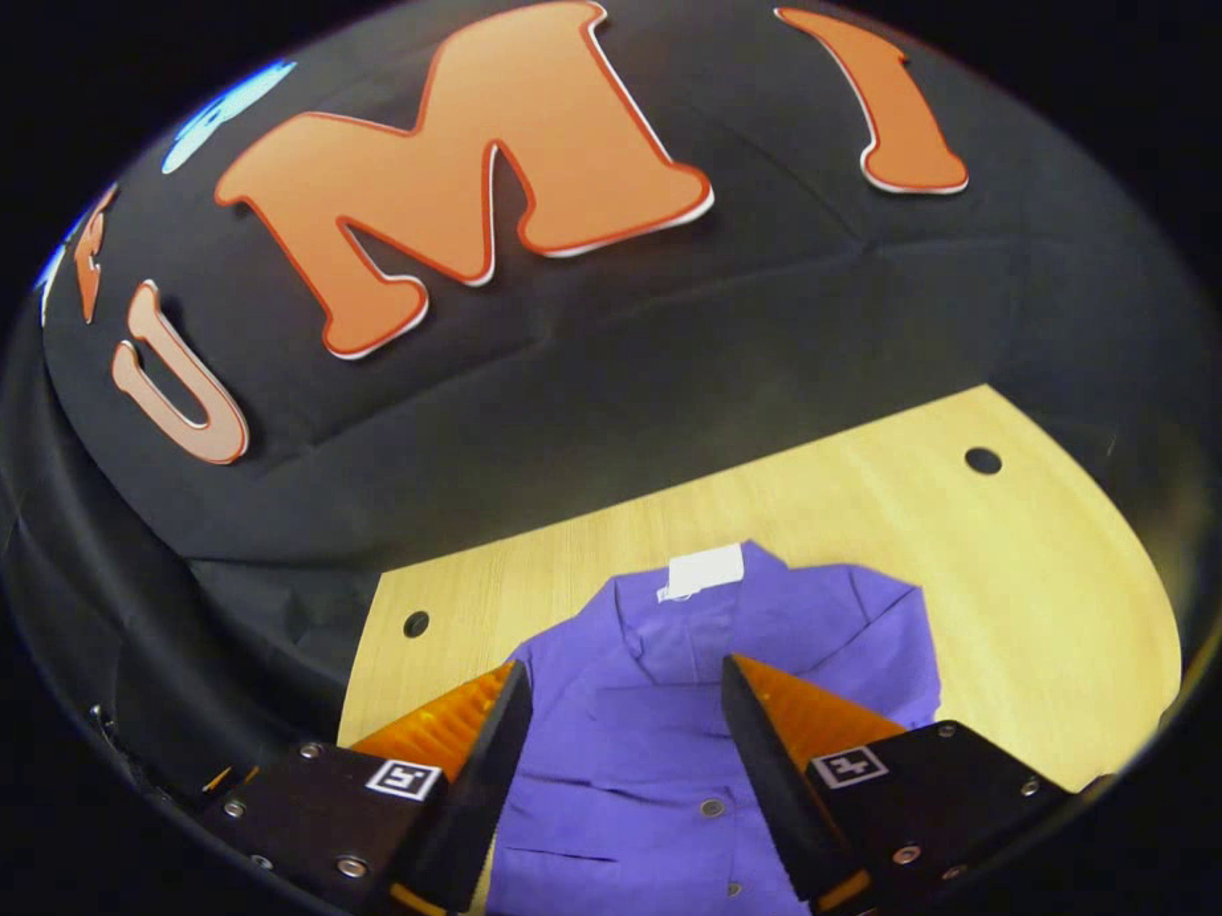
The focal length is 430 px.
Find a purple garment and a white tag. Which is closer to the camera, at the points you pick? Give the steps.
Purple garment: pixel (644, 760), depth ≈ 30.0 cm
White tag: pixel (709, 568), depth ≈ 46.6 cm
Comparison: 30.0 < 46.6
Answer: purple garment
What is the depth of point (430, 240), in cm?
25.0
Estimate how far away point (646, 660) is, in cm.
40.7
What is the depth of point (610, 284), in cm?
31.4
